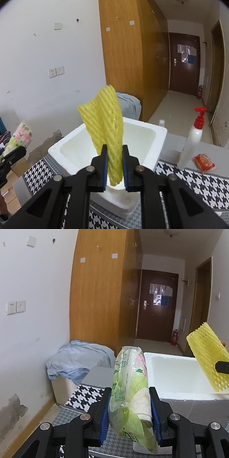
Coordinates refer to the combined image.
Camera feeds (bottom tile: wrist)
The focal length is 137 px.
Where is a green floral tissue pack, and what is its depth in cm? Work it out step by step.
Pixel: (131, 392)
Edges: (108, 403), (150, 397)
Size in the image = sqrt((150 - 108)^2 + (403 - 397)^2) = 42 px
Real size: about 3.1 cm
Depth = focal length * real size / size in the image = 137 * 3.1 / 42 = 10.1 cm
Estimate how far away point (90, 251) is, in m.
1.11
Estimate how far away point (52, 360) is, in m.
1.12
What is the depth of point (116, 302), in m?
1.30
